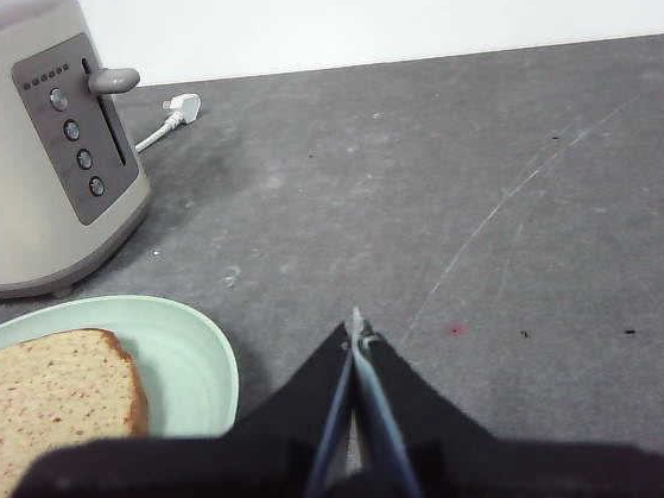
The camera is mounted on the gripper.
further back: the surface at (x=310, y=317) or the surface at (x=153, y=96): The surface at (x=153, y=96).
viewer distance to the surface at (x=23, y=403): 10.8 inches.
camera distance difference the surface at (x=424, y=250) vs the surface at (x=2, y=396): 3.4 inches.
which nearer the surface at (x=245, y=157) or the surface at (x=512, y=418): The surface at (x=512, y=418).
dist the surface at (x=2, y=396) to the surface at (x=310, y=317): 6.4 inches.
